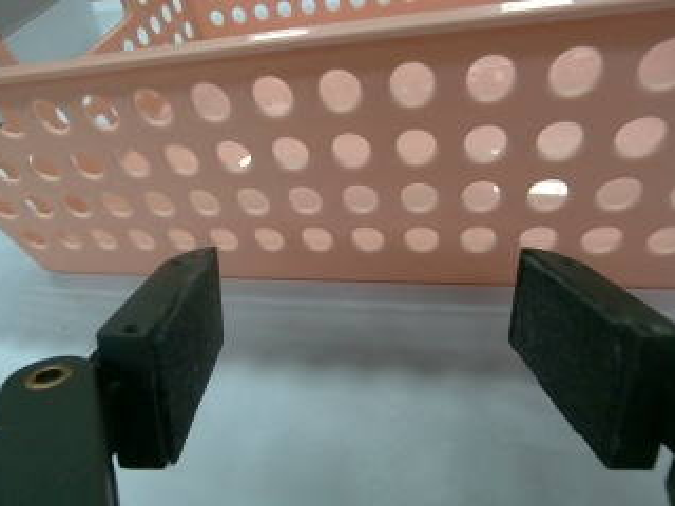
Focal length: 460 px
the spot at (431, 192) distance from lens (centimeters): 11
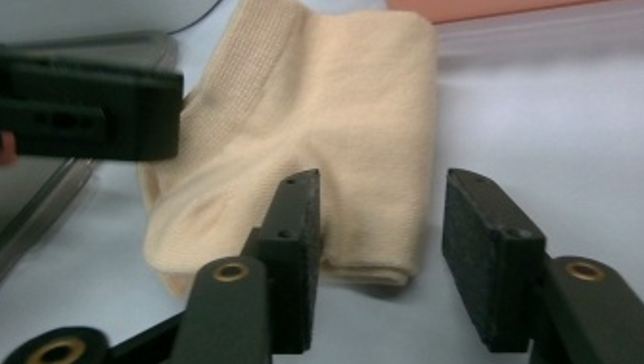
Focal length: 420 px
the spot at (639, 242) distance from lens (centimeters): 9
